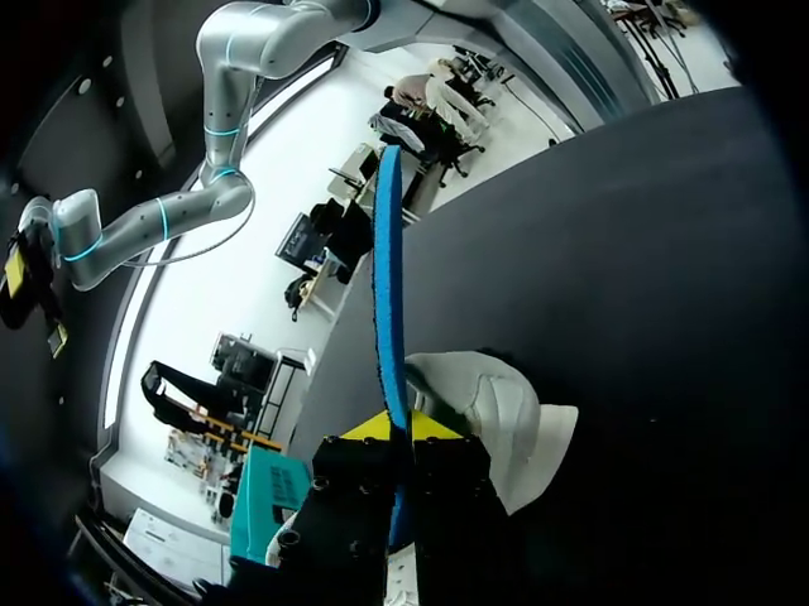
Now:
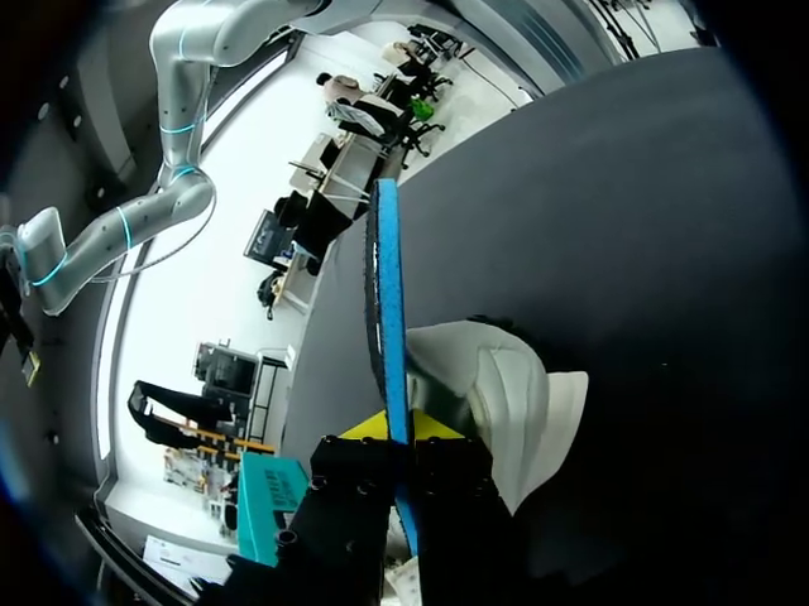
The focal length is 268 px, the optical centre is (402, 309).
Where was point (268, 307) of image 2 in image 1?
[294, 309]
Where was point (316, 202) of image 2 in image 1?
[352, 212]
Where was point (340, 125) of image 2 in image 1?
[382, 137]
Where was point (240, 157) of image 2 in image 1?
[281, 158]
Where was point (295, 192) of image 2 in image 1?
[332, 199]
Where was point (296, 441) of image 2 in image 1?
[304, 442]
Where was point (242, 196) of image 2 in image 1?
[279, 196]
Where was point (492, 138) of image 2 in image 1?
[525, 174]
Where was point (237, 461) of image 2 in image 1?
[241, 453]
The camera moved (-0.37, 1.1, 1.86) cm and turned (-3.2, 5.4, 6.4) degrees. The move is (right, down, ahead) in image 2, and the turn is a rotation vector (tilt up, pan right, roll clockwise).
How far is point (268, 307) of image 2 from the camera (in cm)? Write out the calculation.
Same point in image 1: (294, 309)
Lens distortion: too large to triangulate
Depth ≈ 262.7 cm
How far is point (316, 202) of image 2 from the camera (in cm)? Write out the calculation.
Same point in image 1: (352, 212)
Lens distortion: too large to triangulate
Depth ≈ 176.4 cm
